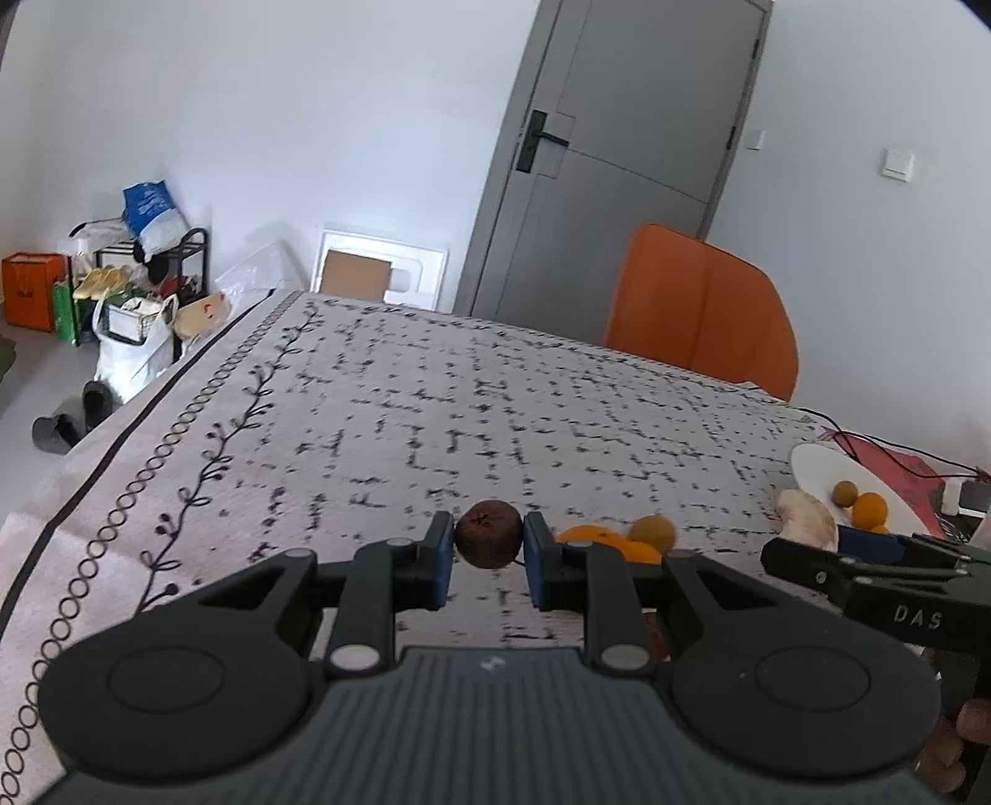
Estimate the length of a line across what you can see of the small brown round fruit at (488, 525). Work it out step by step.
Actual size ≈ 2.1 cm
Endpoints: (488, 500), (488, 569)
Size in pixels = 569 − 500 = 69 px
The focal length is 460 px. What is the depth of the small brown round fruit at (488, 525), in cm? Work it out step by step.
Distance = focal length × actual size ÷ size in pixels = 460 × 2.1 ÷ 69 = 14.0 cm
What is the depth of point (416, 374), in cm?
34.7
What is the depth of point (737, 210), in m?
1.413
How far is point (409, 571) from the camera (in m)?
0.095
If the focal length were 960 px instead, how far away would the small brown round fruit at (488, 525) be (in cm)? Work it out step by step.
Distance = focal length × actual size ÷ size in pixels = 960 × 2.1 ÷ 69 = 29.2 cm
